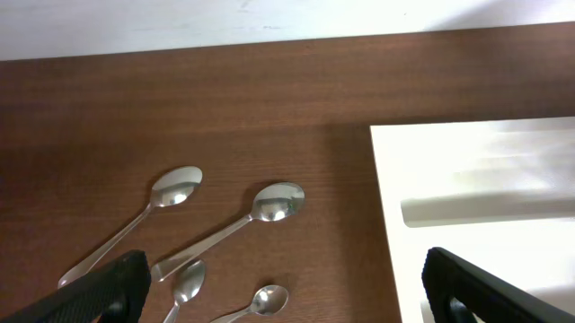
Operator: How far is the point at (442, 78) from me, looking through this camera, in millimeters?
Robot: approx. 412 mm
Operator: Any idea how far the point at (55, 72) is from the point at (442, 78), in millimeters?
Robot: approx. 560 mm
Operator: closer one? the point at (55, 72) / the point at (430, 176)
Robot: the point at (430, 176)
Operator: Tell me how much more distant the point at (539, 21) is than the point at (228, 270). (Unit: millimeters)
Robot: approx. 139 mm
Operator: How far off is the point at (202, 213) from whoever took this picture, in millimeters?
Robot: approx. 337 mm
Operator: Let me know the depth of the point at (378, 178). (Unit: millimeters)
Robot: approx. 297 mm
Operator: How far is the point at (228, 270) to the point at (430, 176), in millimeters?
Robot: approx. 259 mm
